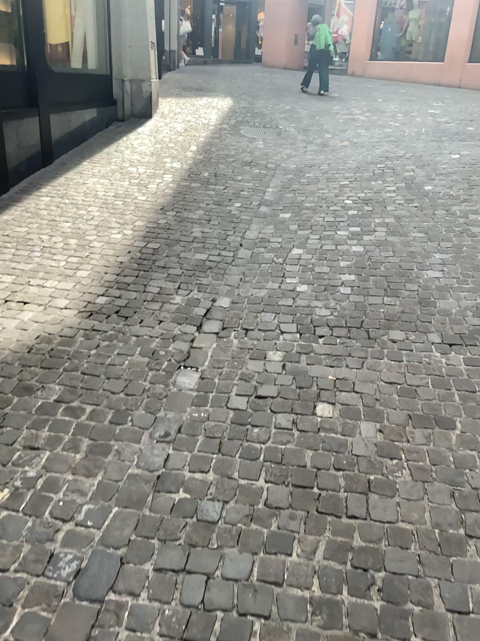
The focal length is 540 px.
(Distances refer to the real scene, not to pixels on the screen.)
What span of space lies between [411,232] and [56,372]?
2901 millimetres

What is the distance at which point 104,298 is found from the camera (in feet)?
10.8

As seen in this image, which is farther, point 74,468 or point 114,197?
point 114,197

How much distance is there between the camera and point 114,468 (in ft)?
6.81

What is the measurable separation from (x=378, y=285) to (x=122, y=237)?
1960 millimetres

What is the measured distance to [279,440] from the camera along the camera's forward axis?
7.31ft

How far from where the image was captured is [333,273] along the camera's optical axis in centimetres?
365

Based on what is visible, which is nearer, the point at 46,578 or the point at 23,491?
the point at 46,578

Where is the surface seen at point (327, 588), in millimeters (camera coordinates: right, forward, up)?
(264, 1644, -802)

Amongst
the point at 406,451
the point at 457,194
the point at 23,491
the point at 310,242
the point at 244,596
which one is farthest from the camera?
the point at 457,194

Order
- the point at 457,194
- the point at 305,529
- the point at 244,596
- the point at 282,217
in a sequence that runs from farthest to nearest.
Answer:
the point at 457,194
the point at 282,217
the point at 305,529
the point at 244,596

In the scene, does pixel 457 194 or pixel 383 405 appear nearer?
pixel 383 405

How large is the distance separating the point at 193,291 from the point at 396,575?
84.3 inches

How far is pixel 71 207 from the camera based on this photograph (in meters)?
4.74

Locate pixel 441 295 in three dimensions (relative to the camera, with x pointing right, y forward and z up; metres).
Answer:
(1.23, 3.30, 0.15)

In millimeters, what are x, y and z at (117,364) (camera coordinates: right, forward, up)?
(-605, 2685, -217)

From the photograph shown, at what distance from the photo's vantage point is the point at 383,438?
2.23 meters

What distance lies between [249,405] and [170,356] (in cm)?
55

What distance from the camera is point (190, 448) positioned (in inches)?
85.9

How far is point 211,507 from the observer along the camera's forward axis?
1920 millimetres

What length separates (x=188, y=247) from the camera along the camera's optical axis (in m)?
4.02

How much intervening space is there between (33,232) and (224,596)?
3.37m

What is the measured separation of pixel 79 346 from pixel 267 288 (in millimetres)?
1248
